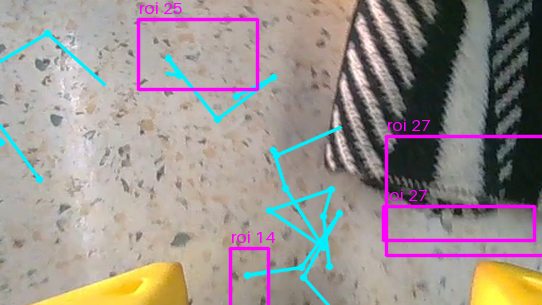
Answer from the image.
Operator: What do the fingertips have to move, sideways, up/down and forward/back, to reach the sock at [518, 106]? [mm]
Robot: 49 millimeters right / 17 millimeters up / 45 millimeters forward
